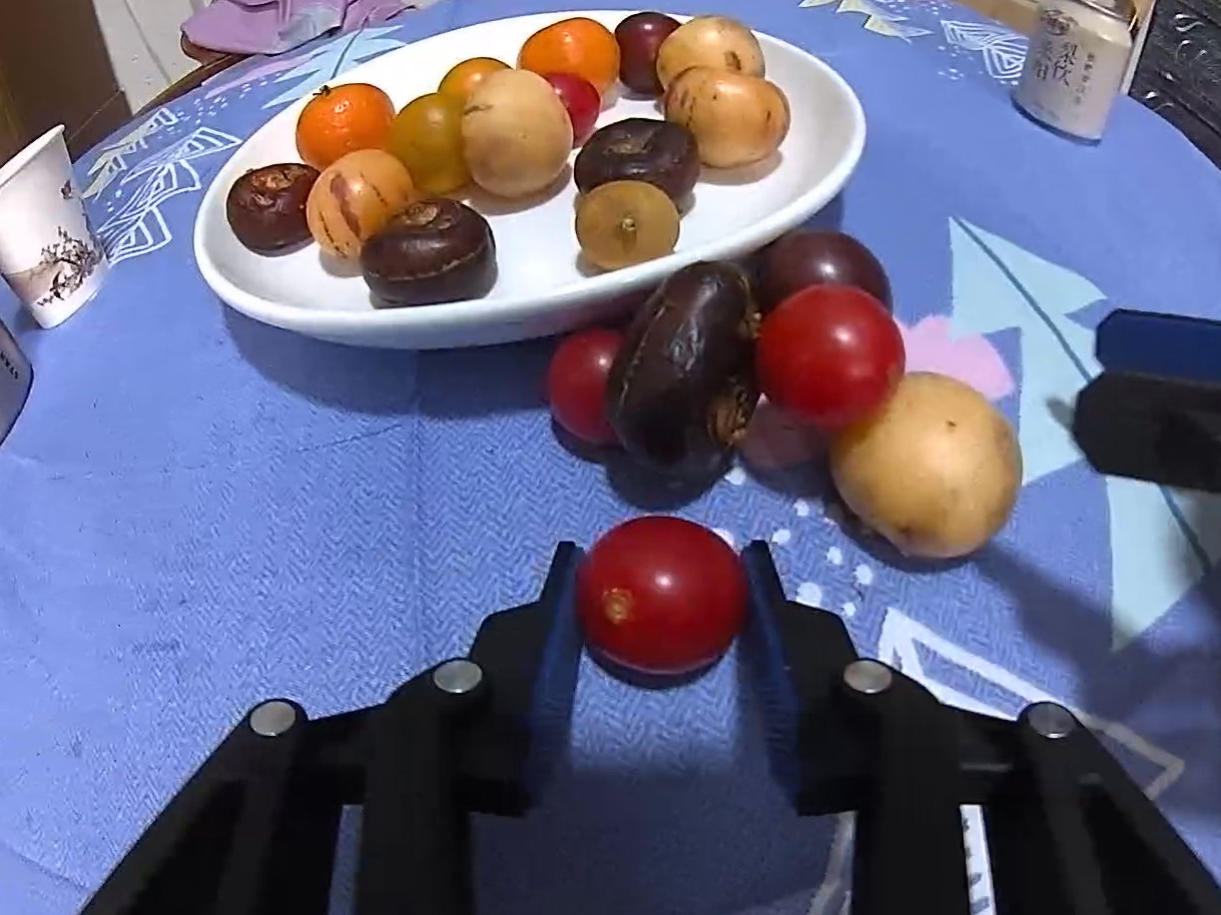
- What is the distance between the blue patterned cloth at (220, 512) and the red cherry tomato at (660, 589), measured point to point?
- 12.5 centimeters.
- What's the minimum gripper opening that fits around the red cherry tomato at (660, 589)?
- 3.0 centimeters.
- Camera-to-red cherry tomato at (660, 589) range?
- 9.9 centimeters.
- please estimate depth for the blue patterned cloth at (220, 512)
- 13.5 centimeters.
